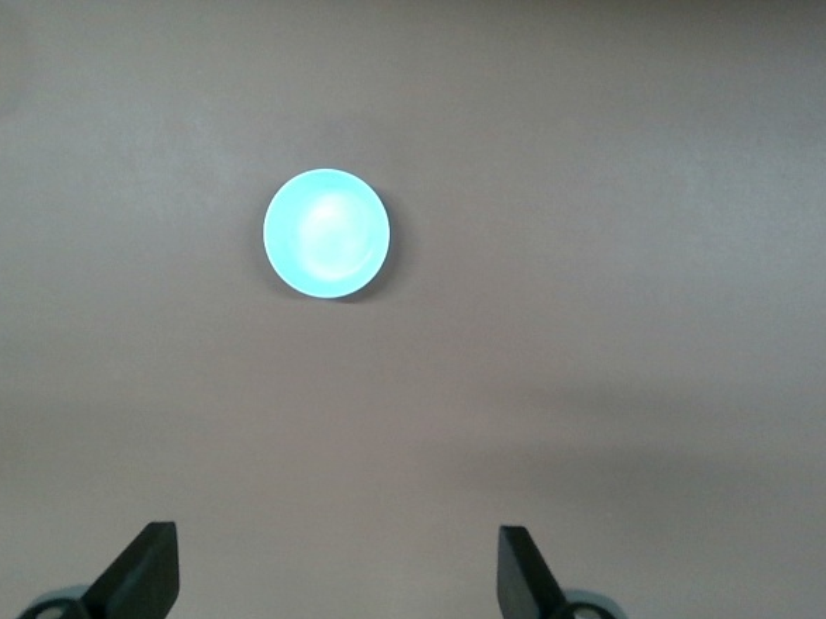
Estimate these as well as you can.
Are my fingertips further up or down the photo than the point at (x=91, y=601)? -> up
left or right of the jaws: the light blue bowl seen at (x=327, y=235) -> left
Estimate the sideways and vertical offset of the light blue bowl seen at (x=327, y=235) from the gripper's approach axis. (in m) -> 0.038 left / 0.119 up
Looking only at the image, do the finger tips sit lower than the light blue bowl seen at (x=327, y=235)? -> yes
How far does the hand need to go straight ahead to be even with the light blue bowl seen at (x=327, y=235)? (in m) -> 0.400
